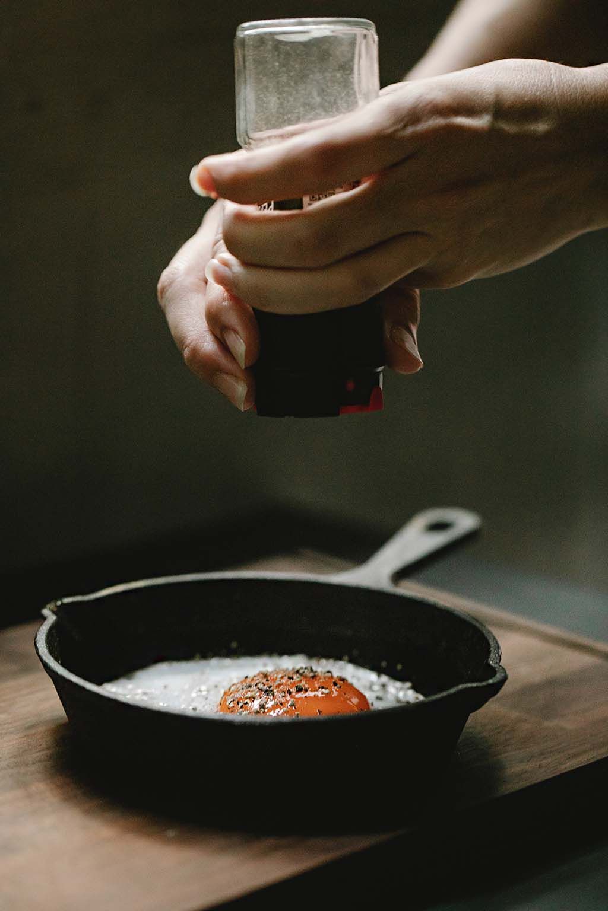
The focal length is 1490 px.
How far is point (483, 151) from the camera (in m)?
0.421
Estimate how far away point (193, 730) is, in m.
0.411
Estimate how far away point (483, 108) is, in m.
0.419
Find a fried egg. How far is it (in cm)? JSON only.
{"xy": [250, 673], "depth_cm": 52.4}
